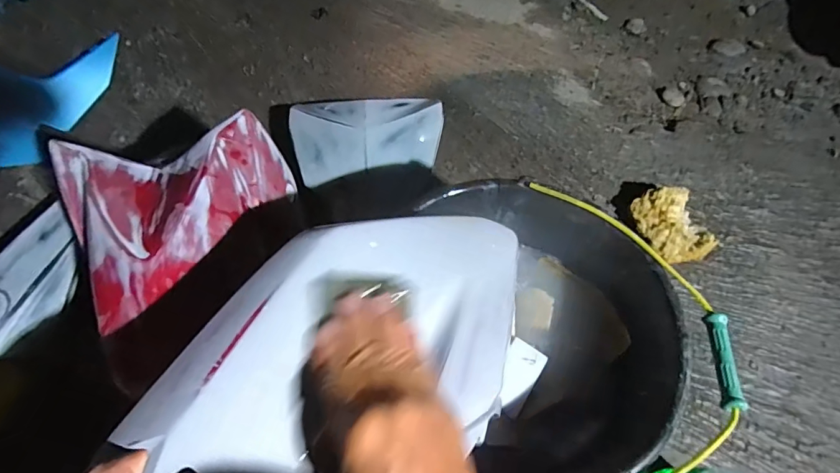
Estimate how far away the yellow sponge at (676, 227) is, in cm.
63.8
